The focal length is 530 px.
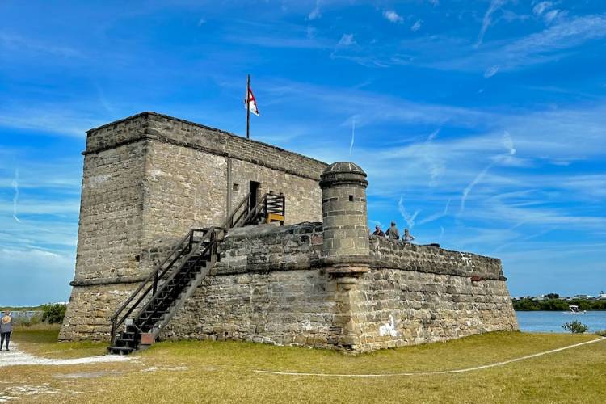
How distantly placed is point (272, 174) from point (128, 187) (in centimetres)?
641

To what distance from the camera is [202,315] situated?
1573 centimetres

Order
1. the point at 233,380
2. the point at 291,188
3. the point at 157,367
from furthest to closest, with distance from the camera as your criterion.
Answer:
the point at 291,188, the point at 157,367, the point at 233,380

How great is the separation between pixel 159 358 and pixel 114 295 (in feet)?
22.1

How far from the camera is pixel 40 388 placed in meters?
8.44

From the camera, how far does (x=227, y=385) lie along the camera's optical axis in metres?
8.51

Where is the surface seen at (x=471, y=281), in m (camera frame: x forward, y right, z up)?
(19.69, 6.26, -2.96)

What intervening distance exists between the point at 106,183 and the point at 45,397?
41.8 ft

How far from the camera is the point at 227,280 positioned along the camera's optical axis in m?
15.6

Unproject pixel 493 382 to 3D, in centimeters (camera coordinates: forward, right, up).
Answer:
(858, 308, -292)

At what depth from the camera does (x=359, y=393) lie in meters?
7.81

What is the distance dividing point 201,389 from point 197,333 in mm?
7739

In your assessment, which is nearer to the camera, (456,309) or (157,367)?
(157,367)

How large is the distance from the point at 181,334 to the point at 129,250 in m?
3.82

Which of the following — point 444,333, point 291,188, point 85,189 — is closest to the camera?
point 444,333

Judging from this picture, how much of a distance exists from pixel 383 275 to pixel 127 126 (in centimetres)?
1082

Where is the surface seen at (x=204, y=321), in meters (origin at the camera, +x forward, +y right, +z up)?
(15.63, -2.90, -3.52)

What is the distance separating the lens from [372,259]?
43.8 ft

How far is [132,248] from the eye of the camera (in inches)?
709

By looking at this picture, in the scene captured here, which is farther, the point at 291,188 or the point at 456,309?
the point at 291,188

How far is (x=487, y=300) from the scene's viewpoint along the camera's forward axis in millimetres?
20391

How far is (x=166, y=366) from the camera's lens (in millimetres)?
10883

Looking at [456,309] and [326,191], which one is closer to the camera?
[326,191]
